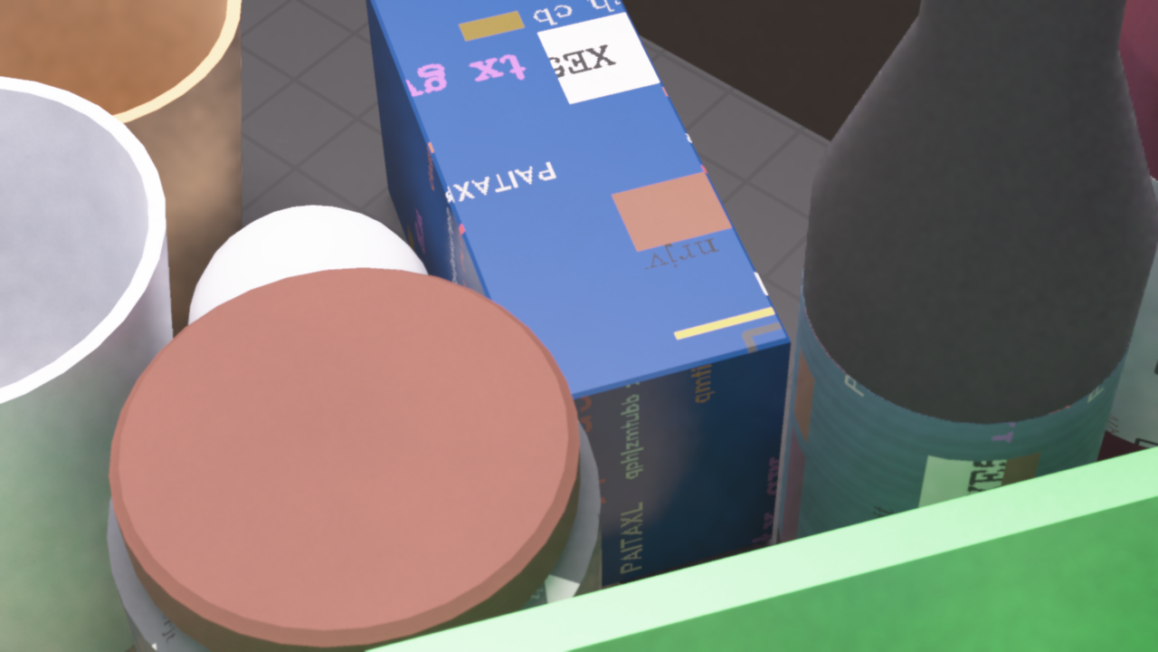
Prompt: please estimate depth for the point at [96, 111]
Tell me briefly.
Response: 43.3 cm, roughly.

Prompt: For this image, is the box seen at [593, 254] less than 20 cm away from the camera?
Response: no

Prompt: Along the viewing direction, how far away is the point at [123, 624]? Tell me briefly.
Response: That's 47.4 cm.

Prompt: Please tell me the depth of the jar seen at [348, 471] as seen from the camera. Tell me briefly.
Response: I'd estimate 37.6 cm.

